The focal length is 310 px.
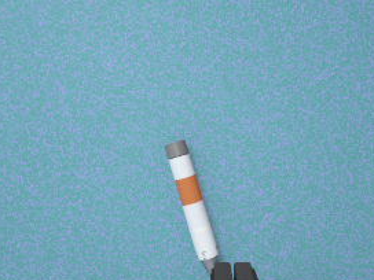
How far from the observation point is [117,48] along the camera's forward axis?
239 millimetres

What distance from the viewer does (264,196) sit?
0.756ft

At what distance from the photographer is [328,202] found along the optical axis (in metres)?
0.229

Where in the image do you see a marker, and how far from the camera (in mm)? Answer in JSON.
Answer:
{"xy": [193, 203], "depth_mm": 215}

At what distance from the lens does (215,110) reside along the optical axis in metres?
0.235

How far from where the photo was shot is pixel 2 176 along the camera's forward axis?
235 mm

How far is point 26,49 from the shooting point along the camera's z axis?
24.0cm

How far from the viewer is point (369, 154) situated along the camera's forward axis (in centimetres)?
23.1
